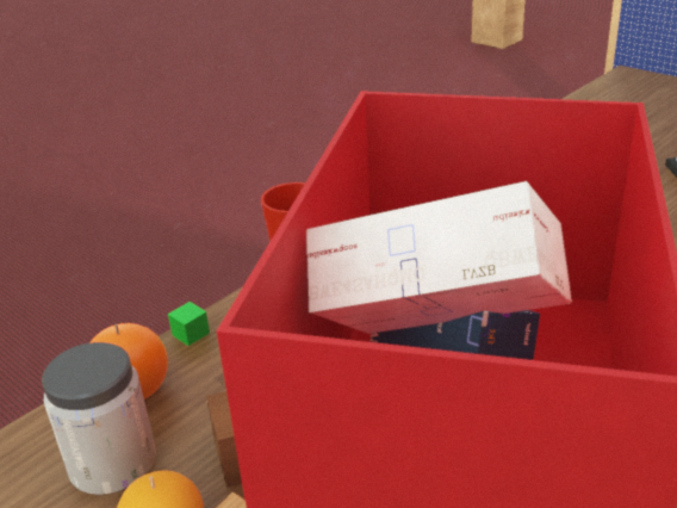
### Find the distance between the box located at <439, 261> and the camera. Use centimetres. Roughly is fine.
53 centimetres

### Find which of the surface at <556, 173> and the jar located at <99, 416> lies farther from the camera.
the surface at <556, 173>

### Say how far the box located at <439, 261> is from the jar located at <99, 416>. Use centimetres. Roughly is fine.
28 centimetres

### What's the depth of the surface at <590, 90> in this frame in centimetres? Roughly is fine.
132 centimetres

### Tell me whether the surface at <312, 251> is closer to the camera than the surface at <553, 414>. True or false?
false

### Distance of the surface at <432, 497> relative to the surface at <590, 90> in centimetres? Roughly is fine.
101 centimetres

